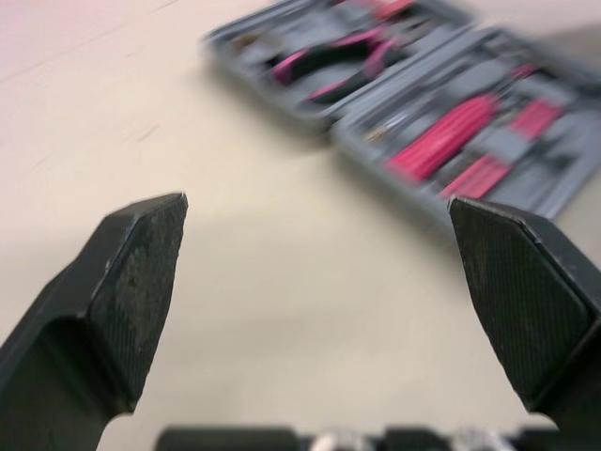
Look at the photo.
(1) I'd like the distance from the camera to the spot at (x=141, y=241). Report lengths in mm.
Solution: approx. 69 millimeters
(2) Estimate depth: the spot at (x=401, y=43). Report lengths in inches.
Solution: approx. 11 inches
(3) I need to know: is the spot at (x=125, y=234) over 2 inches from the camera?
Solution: yes
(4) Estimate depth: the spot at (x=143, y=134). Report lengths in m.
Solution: approx. 0.24 meters
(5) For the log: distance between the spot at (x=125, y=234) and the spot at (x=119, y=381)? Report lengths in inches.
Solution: approx. 1 inch
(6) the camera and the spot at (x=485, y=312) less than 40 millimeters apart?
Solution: no
